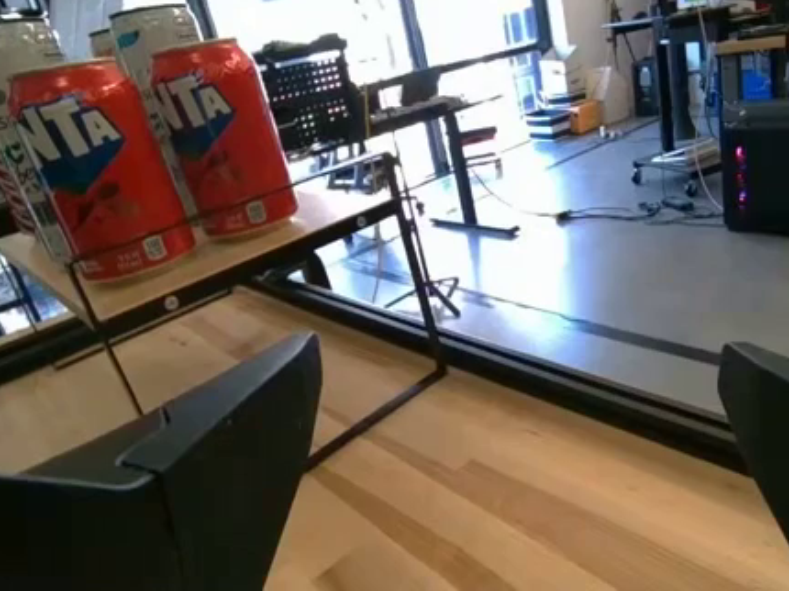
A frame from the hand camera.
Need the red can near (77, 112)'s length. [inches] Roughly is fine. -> 5 in
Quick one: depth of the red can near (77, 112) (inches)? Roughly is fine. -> 12 in
